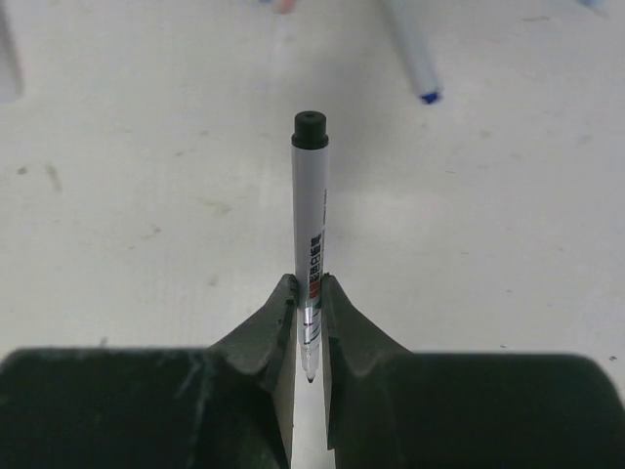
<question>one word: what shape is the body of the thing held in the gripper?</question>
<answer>Cylindrical</answer>
<question>How far do I need to slide sideways to line up with the blue-tipped pen at (415, 49)? (in mm)</question>
<answer>Right 41 millimetres.</answer>
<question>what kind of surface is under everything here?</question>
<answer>A scuffed, off-white flat surface</answer>
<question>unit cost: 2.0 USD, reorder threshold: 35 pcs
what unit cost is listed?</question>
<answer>The listed unit cost is 2.0 USD.</answer>
<question>Measure how far the white marker at (311, 215) is from the gripper's fingertips. (in mm)</question>
<answer>38 millimetres.</answer>
<question>Give the along-axis distance from the fingertip plane to the blue-tipped pen at (415, 49). (in mm)</question>
<answer>71 millimetres.</answer>
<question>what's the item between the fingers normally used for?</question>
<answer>It's a marker, normally used for writing or drawing.</answer>
